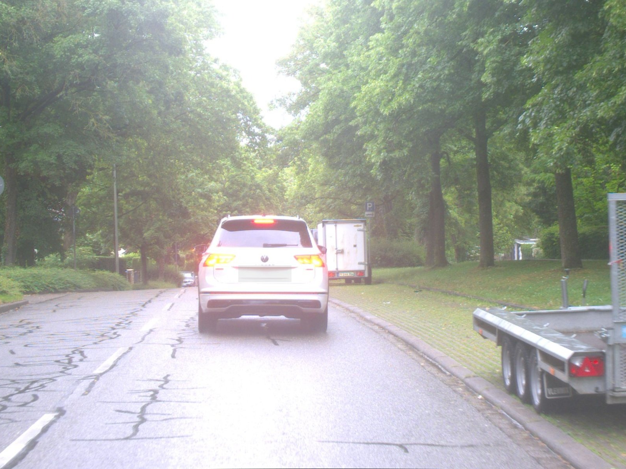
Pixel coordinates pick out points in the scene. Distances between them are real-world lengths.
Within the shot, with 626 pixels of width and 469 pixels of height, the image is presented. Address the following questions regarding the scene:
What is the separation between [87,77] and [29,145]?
422 centimetres

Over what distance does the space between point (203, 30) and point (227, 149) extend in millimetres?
5963

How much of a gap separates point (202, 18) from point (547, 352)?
43.6 meters

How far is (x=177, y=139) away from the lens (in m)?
60.4

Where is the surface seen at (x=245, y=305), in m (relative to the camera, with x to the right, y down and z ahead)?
(-0.89, 0.93, 17.60)

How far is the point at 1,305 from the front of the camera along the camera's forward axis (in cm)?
2753

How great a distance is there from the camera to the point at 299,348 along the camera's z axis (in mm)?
17148

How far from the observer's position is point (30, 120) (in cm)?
5413

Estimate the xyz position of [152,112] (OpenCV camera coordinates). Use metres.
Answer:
(-6.02, -4.55, 50.25)

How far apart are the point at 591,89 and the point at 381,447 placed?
1370cm

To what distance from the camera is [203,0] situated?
169 feet

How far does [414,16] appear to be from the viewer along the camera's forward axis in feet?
93.8

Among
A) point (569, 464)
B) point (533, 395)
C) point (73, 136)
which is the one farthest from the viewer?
point (73, 136)

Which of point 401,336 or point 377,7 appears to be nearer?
point 401,336

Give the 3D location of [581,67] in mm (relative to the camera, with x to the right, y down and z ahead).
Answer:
(4325, -2678, 21528)

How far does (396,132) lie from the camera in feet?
91.2

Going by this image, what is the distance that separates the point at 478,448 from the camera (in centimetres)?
902

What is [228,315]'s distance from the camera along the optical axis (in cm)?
1804

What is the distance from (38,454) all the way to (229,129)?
42693 mm

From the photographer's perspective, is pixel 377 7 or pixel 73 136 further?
pixel 73 136

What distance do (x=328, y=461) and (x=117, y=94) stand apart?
40024 millimetres

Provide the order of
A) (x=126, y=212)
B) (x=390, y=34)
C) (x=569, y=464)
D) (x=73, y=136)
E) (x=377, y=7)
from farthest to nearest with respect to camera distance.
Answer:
1. (x=126, y=212)
2. (x=73, y=136)
3. (x=377, y=7)
4. (x=390, y=34)
5. (x=569, y=464)
